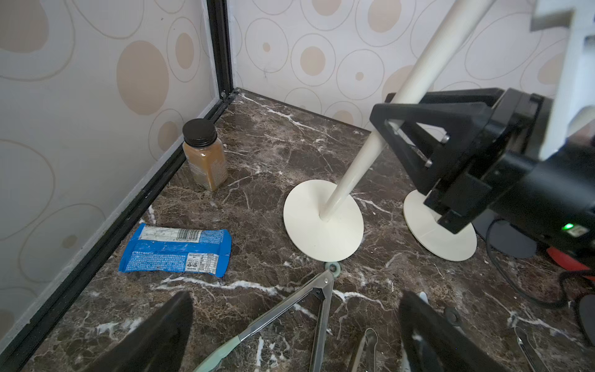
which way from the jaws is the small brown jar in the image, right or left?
Left
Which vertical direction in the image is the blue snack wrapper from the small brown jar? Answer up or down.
Down
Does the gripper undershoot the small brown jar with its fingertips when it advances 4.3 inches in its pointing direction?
Yes
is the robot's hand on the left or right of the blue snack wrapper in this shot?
Right
